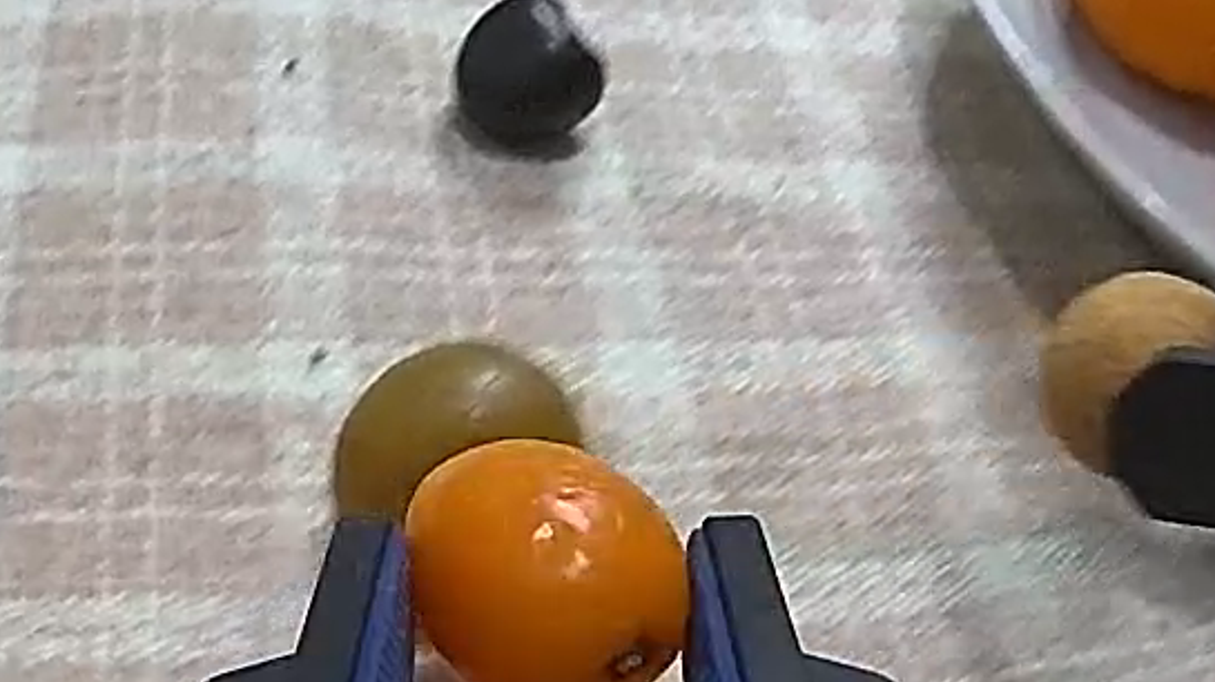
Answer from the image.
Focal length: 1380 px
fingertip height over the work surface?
Around 0.036 m.

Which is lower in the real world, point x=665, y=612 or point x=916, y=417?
Point x=916, y=417.

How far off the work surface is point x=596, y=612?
Around 0.052 m.

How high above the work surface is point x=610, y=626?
Around 0.051 m.

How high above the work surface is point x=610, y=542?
Around 0.054 m.

